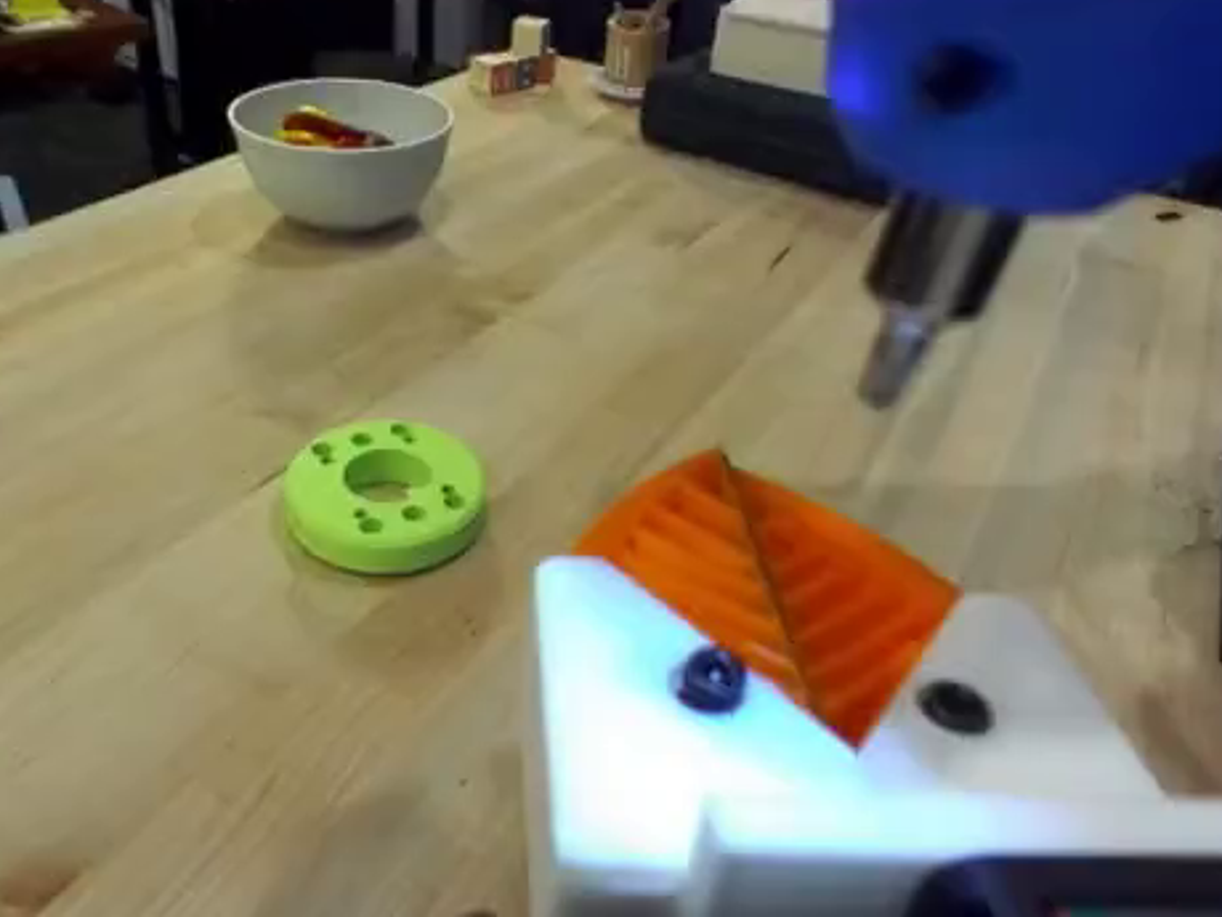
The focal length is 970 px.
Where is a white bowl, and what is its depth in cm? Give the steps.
Pixel: (333, 187)
Endpoints: (243, 155), (444, 155)
Apparent span = 444 - 243 = 201 px
True span ≈ 13.0 cm
Distance = focal length * true span / apparent span = 970 * 13.0 / 201 = 62.7 cm
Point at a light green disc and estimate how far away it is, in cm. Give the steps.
Pixel: (381, 479)
Endpoints: (285, 497), (484, 497)
Apparent span = 484 - 285 = 199 px
True span ≈ 8.5 cm
Distance = focal length * true span / apparent span = 970 * 8.5 / 199 = 41.4 cm
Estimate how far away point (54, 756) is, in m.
0.33
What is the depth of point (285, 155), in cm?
60.0
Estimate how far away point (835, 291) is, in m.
0.64
